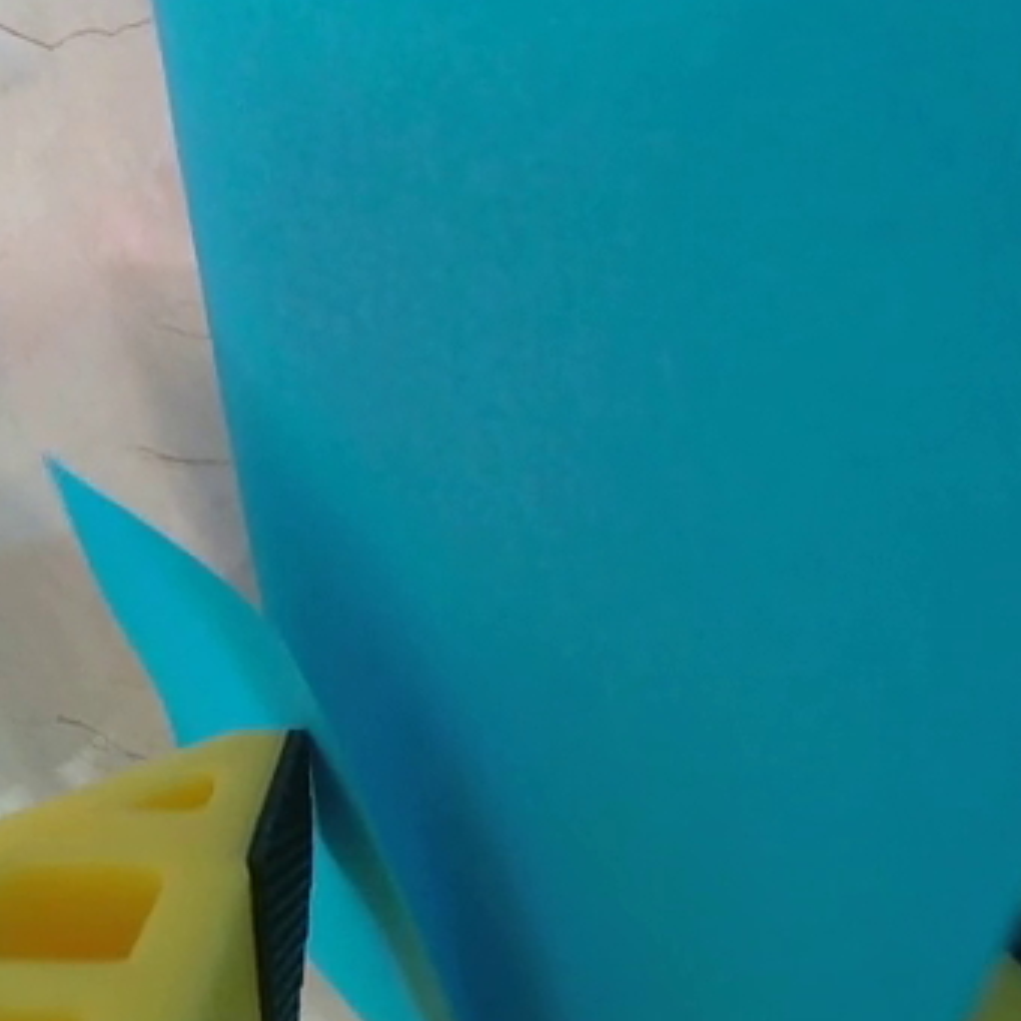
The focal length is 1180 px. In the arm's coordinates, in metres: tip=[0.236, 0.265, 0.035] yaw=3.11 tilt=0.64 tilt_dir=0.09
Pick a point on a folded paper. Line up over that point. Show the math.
Folded paper: pixel (740, 280)
Where the gripper would land: (462, 728)
Gap right in the picture ≈ 0.015 m
Gap up in the picture ≈ 0.041 m
Picture right, in the arm's axes = (cos(yaw), sin(yaw)) = (cos(3.11), sin(3.11)) = (-1.000, 0.032)
Picture up, in the arm's axes = (-sin(yaw), cos(yaw)) = (-0.032, -1.000)
Move = gap right · picture right + gap up · picture up = 0.015 · (-1.000, 0.032) + 0.041 · (-0.032, -1.000) = (-0.016, -0.041) m
New position = tip + move = (0.236, 0.265) + (-0.016, -0.041) = (0.220, 0.224) m
Distance to move = √((-0.016)² + (-0.041)²) = 0.044 m
Lined up before moving (within 0.02 m)? 0.044 ≥ 0.02, so no
